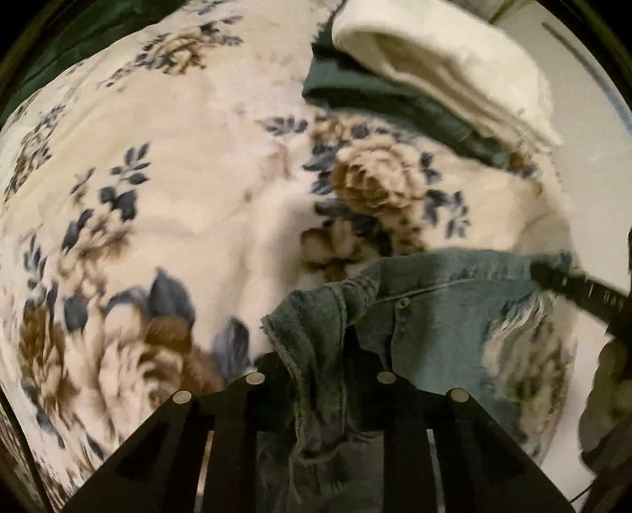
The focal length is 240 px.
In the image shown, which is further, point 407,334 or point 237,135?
point 237,135

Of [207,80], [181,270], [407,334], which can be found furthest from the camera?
[207,80]

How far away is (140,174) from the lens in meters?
0.197

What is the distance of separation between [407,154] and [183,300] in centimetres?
28.4

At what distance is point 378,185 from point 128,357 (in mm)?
308

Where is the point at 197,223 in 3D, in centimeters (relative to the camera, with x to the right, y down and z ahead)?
(-11.1, -4.0, 20.2)

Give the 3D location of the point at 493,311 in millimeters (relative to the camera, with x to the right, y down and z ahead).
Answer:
(165, 42, 181)

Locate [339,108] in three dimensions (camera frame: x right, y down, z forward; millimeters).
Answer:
(26, -191, 246)

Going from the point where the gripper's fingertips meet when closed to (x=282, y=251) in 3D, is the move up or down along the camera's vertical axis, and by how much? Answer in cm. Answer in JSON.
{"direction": "up", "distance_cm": 4.9}

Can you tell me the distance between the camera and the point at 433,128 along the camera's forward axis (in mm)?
240

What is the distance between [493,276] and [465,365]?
0.088 m

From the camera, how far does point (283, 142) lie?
0.228 m

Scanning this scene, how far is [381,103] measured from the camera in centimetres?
22.5

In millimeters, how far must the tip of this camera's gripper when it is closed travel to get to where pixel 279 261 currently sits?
94

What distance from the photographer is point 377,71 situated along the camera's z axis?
0.175 meters

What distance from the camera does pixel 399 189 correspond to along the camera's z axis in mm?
241

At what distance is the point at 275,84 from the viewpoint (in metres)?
0.239

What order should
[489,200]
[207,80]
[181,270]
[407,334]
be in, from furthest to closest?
[489,200]
[207,80]
[181,270]
[407,334]

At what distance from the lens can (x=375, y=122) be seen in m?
0.252

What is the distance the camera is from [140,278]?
0.604 ft

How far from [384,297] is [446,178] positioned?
195 millimetres

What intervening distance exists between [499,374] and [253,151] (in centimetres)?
33.1

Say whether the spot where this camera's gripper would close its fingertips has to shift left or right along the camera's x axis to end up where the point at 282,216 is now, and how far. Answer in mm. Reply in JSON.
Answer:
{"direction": "left", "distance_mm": 32}

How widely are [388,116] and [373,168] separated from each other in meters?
0.086

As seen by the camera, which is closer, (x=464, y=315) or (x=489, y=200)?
(x=464, y=315)

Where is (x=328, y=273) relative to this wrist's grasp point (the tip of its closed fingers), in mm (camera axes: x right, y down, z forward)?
(10, -29, 83)
